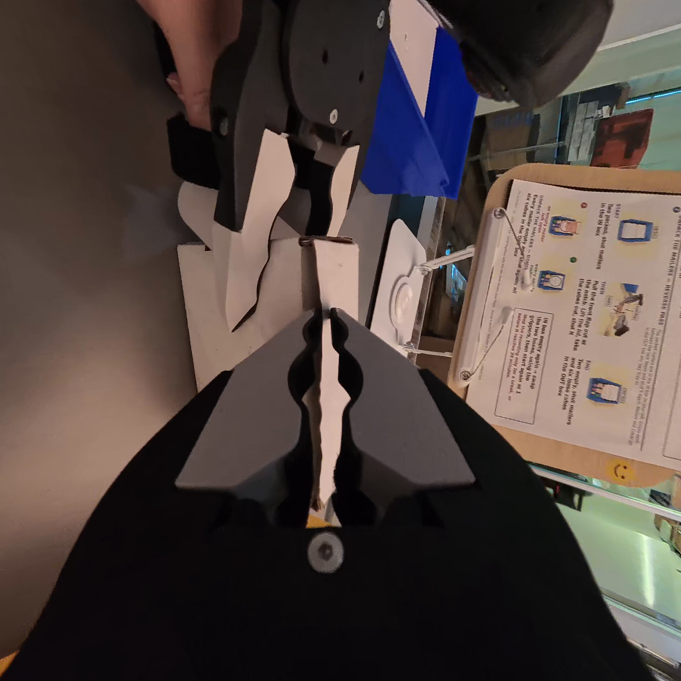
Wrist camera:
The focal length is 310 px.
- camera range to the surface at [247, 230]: 0.133 metres
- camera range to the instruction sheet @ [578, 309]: 0.350 metres
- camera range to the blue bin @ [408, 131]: 0.251 metres
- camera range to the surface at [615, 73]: 2.433 metres
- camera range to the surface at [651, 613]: 2.865 metres
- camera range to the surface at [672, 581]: 3.050 metres
